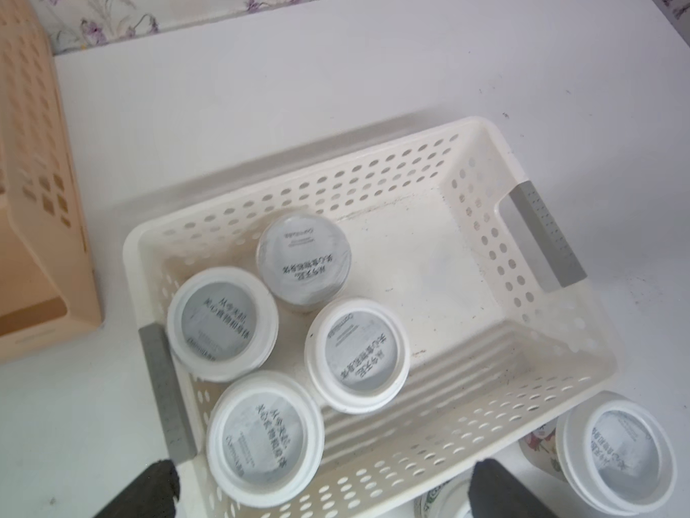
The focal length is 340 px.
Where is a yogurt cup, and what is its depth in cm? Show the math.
Position in the image: (604, 447)
Edge pixels: (577, 493), (640, 405)
Span in the image = √((640 - 577)² + (493 - 405)²) = 108 px
Actual span ≈ 6.9 cm
Distance from the camera = focal length · actual span / span in the image = 340 · 6.9 / 108 = 21.7 cm
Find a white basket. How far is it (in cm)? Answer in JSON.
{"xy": [513, 347], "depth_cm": 31.1}
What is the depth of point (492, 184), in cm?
28.8
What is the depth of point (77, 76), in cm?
35.6
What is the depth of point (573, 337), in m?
0.258
